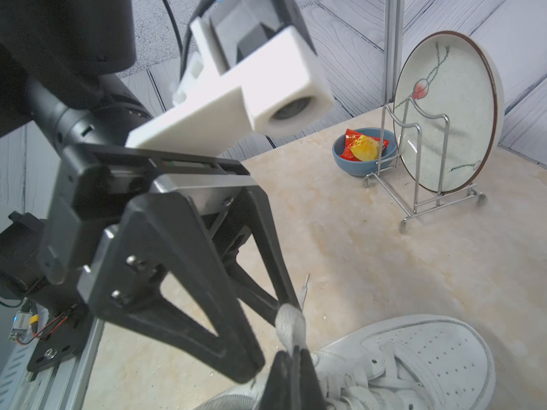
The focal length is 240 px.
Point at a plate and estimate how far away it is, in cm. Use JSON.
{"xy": [450, 76], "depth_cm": 27.4}
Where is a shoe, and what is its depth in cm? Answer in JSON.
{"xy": [411, 367], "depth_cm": 18.4}
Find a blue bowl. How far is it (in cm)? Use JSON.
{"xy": [356, 168], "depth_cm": 41.9}
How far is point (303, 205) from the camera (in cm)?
43.1
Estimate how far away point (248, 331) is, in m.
0.095
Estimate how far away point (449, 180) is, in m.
0.302
